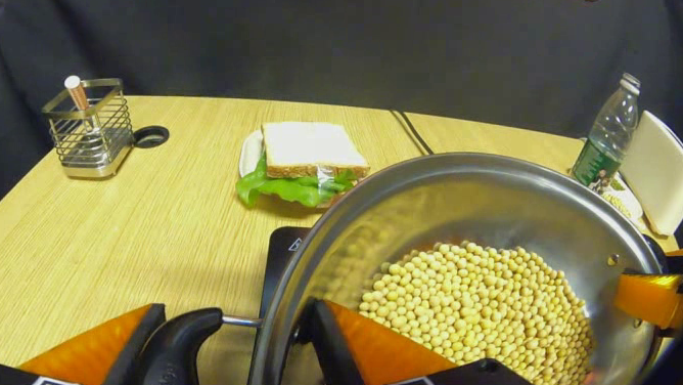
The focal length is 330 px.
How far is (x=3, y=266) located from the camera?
0.183m

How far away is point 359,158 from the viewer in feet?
1.190

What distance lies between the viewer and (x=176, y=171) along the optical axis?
1.152 feet

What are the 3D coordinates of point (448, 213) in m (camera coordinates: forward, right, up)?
(0.229, 0.079, -0.018)

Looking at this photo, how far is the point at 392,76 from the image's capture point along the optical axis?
0.560 metres

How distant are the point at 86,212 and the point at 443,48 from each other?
24.30 inches

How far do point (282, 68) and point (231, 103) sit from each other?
118 millimetres

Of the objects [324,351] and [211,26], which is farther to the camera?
[211,26]

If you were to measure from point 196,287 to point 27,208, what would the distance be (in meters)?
0.244

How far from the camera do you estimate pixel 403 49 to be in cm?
52.4

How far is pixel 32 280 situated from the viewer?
19.0 centimetres

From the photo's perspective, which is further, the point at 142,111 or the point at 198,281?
the point at 142,111

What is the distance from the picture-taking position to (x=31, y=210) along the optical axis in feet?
0.805

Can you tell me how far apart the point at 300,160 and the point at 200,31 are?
0.350 m

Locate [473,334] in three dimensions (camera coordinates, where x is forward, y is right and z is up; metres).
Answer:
(0.180, 0.092, -0.100)

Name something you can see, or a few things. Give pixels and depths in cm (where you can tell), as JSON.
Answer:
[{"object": "wire holder", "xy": [87, 128]}, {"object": "plate", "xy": [252, 155], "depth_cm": 37.9}, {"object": "black induction cooktop", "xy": [284, 251]}]

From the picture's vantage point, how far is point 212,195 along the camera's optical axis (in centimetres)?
33.3

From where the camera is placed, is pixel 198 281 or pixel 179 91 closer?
pixel 198 281
